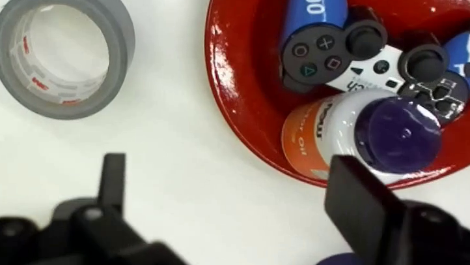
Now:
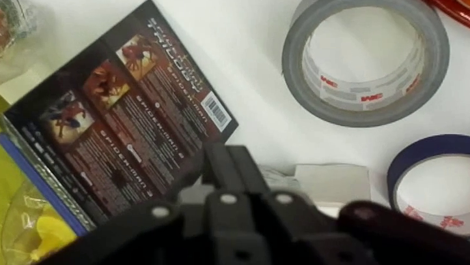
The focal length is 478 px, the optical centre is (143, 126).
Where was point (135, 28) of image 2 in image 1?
hidden
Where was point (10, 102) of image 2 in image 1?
out of view
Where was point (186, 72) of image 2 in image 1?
hidden
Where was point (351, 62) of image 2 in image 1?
[244, 218]
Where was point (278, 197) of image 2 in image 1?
on the gripper
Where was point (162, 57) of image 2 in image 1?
hidden
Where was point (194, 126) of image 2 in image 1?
out of view
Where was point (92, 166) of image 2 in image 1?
out of view
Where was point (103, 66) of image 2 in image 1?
out of view
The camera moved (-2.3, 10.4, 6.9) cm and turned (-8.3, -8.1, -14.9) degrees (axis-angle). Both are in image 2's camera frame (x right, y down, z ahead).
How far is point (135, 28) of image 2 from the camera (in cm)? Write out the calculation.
In image 1: hidden, so can't triangulate
Depth by eye ≈ 38.7 cm
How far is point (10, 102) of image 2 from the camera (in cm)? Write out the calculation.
In image 1: out of view, so can't triangulate
Depth by eye ≈ 51.9 cm
